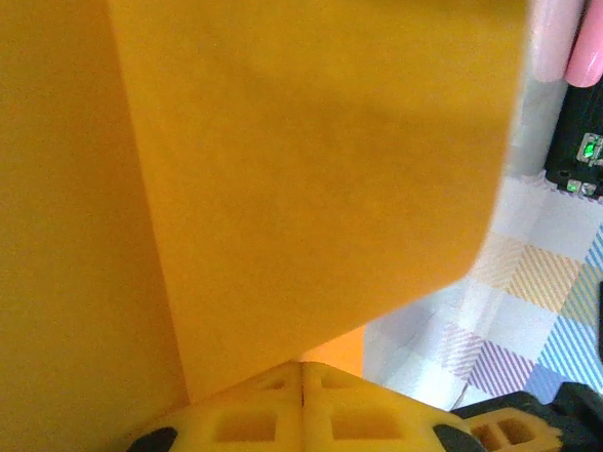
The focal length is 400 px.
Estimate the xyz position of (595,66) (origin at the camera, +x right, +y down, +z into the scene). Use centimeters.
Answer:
(19.8, -10.8, 27.1)

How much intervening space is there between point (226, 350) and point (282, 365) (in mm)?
19

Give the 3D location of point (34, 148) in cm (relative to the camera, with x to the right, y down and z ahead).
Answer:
(-2.7, -0.8, 4.0)

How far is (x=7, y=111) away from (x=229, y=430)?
0.059m

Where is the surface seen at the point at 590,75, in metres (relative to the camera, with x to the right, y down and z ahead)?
(0.199, -0.104, 0.278)

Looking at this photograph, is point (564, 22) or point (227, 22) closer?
point (227, 22)

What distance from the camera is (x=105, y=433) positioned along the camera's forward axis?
6.0 cm

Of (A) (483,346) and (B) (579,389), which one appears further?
(A) (483,346)

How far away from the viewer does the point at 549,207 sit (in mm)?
599

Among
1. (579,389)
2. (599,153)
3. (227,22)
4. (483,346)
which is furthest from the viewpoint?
(483,346)

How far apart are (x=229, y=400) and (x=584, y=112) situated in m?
0.378

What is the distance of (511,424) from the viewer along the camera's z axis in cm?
15.1

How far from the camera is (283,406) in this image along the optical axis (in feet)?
0.227

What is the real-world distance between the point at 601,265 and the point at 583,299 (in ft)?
0.179

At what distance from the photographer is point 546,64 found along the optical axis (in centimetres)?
22.5

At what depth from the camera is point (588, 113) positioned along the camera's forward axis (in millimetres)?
329

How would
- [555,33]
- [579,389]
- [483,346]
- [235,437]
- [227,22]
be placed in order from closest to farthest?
[227,22] < [235,437] < [579,389] < [555,33] < [483,346]

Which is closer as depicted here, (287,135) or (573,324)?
(287,135)

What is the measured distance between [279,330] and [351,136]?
0.122 feet

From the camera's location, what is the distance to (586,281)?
1.883 ft

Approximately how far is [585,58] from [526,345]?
0.488 metres

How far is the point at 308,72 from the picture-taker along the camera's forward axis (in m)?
0.059

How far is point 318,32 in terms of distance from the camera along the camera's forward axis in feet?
0.190
